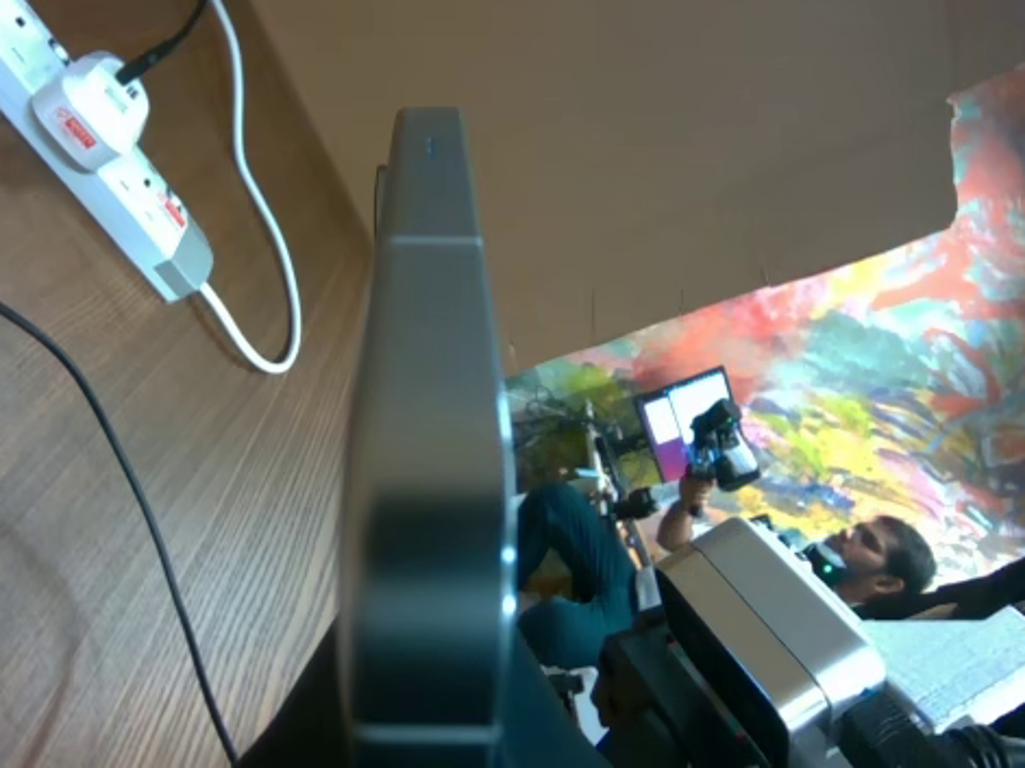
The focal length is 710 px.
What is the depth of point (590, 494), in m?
2.24
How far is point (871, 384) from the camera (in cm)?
269.3
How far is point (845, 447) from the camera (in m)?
2.85
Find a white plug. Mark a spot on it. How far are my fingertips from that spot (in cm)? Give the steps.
Where the fingertips would meet: at (416, 627), depth ~ 9.5 cm
White plug: at (90, 107), depth ~ 37.4 cm
Ahead = object depth - fingertip depth = 37.4 - 9.5 = 27.9 cm
Right of the fingertips ~ -17.7 cm
Down from the fingertips ~ -17.8 cm
Total distance = sqrt(ahead**2 + right**2 + down**2) = sqrt(27.9**2 + (-17.7)**2 + (-17.8)**2) = 37.5 cm
